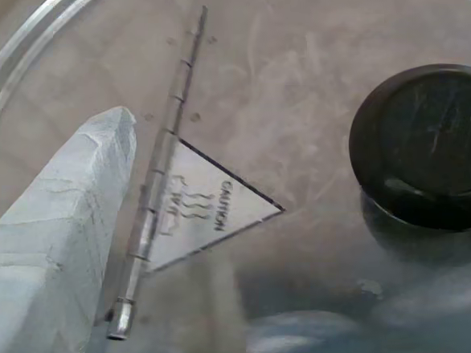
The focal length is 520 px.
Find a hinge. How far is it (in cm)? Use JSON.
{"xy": [157, 173], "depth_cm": 15.6}
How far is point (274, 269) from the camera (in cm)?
14.1
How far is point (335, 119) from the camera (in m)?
0.160
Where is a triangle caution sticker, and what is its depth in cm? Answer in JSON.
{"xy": [207, 213], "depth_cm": 15.0}
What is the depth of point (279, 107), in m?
0.164
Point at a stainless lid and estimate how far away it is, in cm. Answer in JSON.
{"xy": [285, 51], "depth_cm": 17.2}
